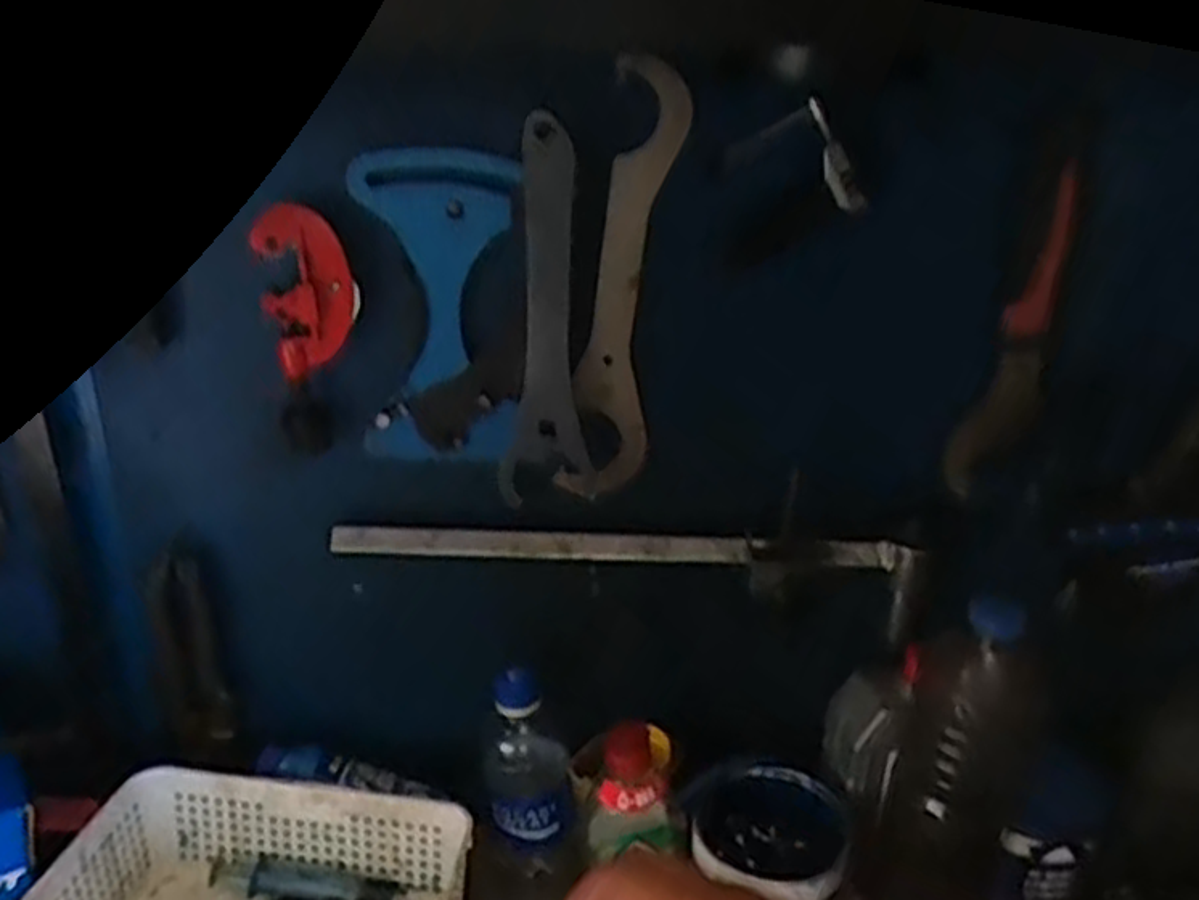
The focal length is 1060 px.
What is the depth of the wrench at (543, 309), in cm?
64.5
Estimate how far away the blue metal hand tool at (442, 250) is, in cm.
64.7
